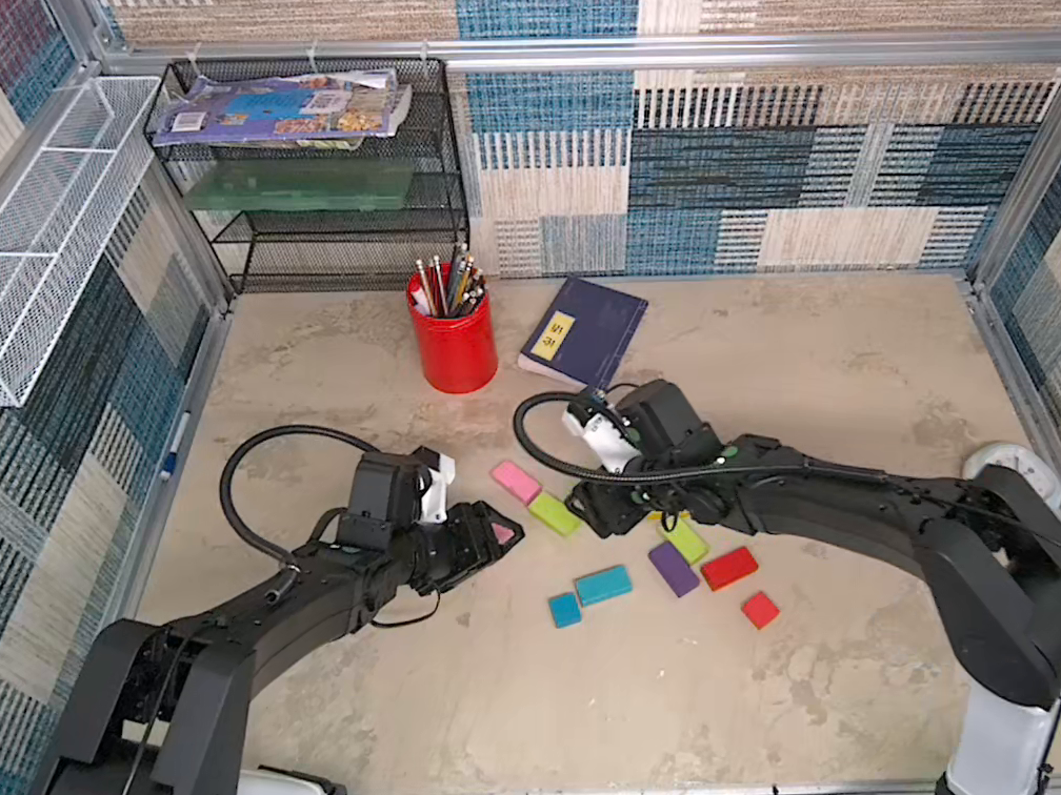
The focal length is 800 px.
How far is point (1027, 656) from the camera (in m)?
0.484
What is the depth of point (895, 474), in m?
0.574
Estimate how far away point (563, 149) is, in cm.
109.8
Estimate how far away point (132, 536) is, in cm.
102.6
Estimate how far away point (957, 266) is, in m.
1.272
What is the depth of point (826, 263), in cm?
126.8
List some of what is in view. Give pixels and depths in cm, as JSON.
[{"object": "black mesh shelf rack", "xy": [291, 190], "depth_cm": 95.3}, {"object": "small red cube block", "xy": [758, 608], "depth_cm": 90.8}, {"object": "purple block", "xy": [664, 557], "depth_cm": 93.9}, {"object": "green folder in rack", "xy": [226, 186], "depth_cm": 101.7}, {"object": "red ribbed pencil cup", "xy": [458, 352], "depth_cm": 108.1}, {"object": "colourful magazine on rack", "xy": [306, 108], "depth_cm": 84.5}]
